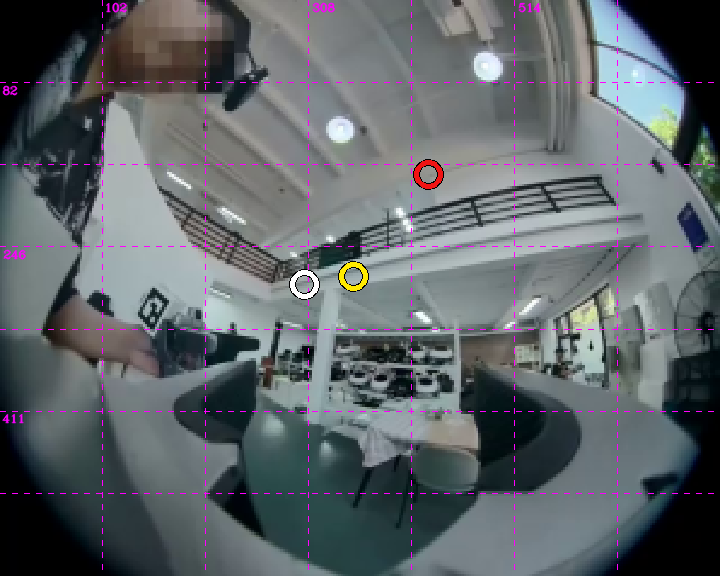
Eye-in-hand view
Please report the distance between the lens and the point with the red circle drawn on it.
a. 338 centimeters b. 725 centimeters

a. 338 centimeters

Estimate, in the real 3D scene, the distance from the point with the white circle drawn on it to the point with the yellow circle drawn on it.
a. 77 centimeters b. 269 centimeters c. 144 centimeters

c. 144 centimeters

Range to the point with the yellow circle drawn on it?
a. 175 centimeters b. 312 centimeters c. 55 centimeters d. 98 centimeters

b. 312 centimeters

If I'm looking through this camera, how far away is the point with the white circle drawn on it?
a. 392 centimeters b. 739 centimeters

a. 392 centimeters

